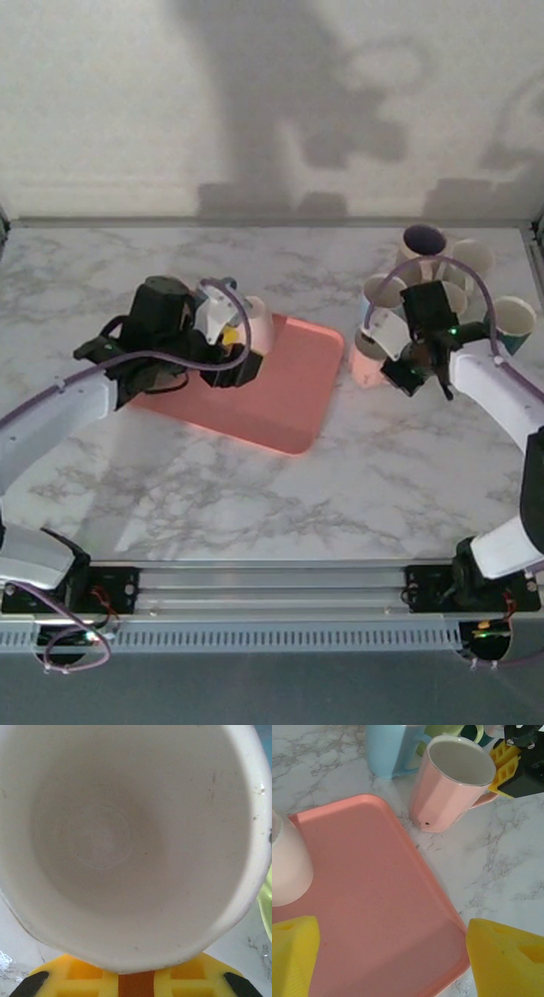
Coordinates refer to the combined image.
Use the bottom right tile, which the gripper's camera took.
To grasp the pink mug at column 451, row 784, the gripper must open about 3.1 inches.
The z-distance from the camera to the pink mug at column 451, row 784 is 9.2 inches.
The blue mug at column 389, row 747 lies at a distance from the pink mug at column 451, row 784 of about 4.6 inches.
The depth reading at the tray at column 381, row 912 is 10.6 inches.
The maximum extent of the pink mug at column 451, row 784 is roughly 4.8 inches.
